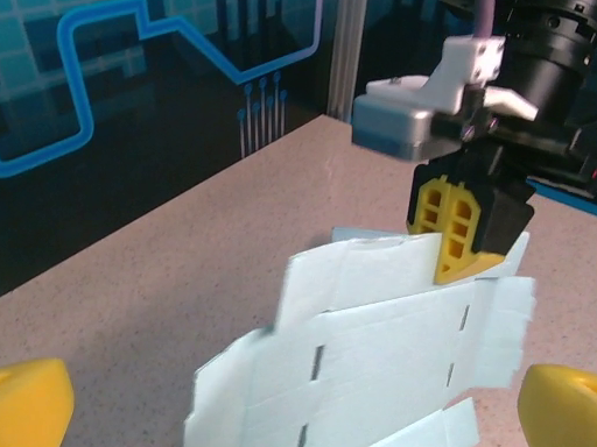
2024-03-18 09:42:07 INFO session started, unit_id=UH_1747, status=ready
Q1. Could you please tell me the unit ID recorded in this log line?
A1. The unit ID is UH_1747.

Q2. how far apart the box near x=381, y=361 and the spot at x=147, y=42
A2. 49.1 cm.

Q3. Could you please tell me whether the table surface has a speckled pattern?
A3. Yes, the table surface is speckled.

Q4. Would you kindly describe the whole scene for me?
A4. A flattened piece of white cardboard with slots and flaps sits over a pinkish, speckled table. A robot gripper with a yellow, ribbed finger is touching its upper edge, and yellow tips show at the lower corners of the view. Behind the table is a dark panel with bright blue, circuit-like lines.

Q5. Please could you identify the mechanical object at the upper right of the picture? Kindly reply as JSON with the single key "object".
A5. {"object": "robot gripper"}

